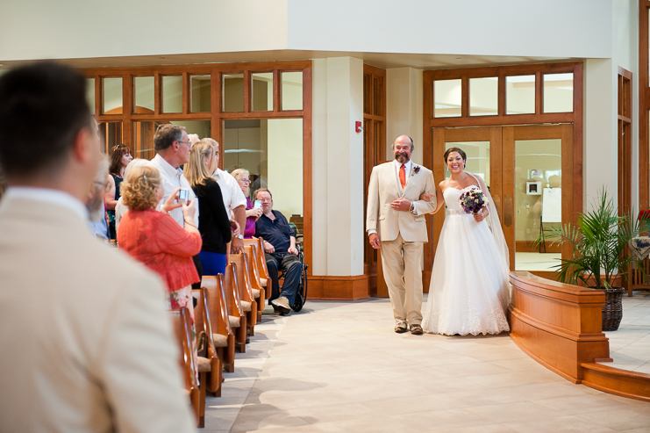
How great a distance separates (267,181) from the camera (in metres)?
9.34

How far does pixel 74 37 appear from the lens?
8938 mm

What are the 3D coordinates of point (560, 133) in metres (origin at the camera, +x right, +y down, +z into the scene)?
(3.36, -1.19, 9.30)

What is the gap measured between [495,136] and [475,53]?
1387 mm

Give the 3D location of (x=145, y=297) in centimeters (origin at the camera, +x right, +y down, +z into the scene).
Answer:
(-24, 11, 87)

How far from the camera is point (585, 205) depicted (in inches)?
358

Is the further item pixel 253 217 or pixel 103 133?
pixel 103 133

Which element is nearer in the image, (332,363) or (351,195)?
(332,363)

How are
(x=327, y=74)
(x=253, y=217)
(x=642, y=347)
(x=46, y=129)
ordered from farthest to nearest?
(x=327, y=74) > (x=253, y=217) > (x=642, y=347) > (x=46, y=129)

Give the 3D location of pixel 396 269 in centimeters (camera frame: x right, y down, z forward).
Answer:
(71, 53, 652)

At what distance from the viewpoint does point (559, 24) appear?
8812 millimetres

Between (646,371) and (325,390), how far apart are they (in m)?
2.13

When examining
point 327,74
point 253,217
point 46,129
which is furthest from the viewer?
point 327,74

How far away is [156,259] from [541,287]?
3.16 meters

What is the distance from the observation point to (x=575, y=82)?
917cm

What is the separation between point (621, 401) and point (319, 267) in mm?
5323

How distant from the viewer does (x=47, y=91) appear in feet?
3.17

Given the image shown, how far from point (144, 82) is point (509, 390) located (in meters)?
7.15

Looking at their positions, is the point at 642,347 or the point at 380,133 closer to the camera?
the point at 642,347

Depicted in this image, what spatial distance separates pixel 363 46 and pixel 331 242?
2667mm

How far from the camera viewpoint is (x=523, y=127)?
9.44 metres

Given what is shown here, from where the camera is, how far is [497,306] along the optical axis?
632 cm

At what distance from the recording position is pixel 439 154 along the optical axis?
384 inches
